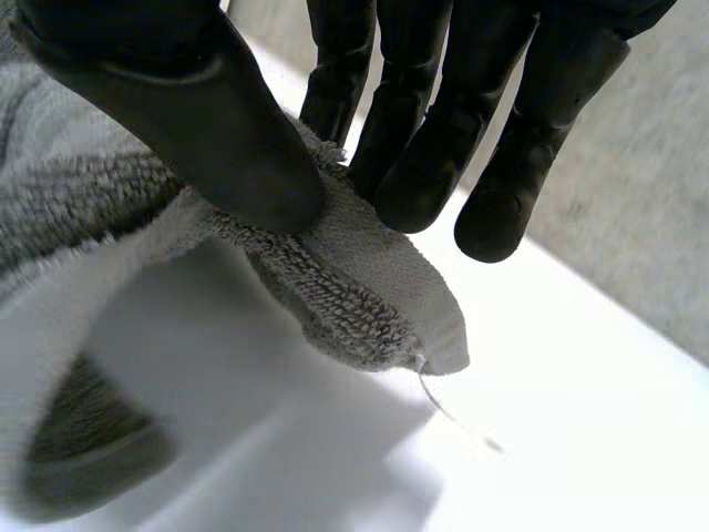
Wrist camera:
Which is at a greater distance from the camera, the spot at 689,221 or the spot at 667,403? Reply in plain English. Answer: The spot at 689,221 is farther.
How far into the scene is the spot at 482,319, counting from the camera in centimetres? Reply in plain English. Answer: Close to 43.3 cm.
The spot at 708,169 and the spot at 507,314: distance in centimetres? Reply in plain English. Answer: Just about 32.7 cm.
